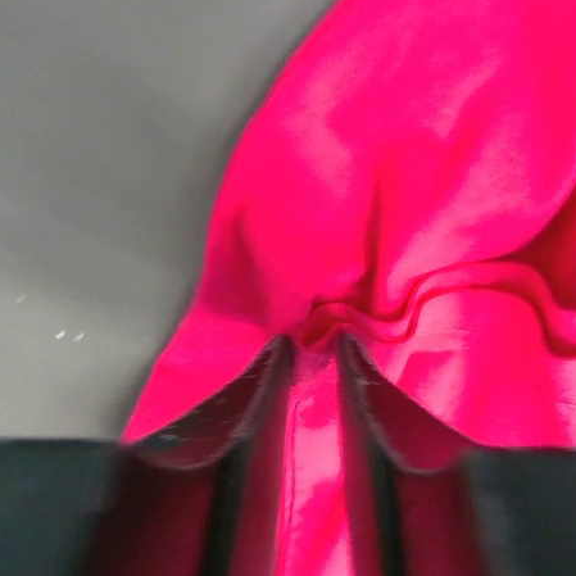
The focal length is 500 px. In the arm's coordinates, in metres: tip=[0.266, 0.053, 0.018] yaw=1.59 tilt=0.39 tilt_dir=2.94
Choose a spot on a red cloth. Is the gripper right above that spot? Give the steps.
Red cloth: at (481, 176)
Spot straight below the gripper: (313, 344)
Error right in the image ≈ 0.041 m
Error up in the image ≈ 0.052 m
Image right, in the arm's axes = (cos(yaw), sin(yaw)) = (cos(1.59), sin(1.59)) = (-0.019, 1.000)
Image up, in the arm's axes = (-sin(yaw), cos(yaw)) = (-1.000, -0.019)
Move = error right × image right + error up × image up = 0.041 × (-0.019, 1.000) + 0.052 × (-1.000, -0.019) = (-0.053, 0.040) m
Goal = tip + move = (0.266, 0.053) + (-0.053, 0.040) = (0.213, 0.093) m
Length of the move = √((-0.053)² + 0.040²) = 0.066 m
Lined up (within 0.02 m)? 0.066 ≥ 0.02, so no
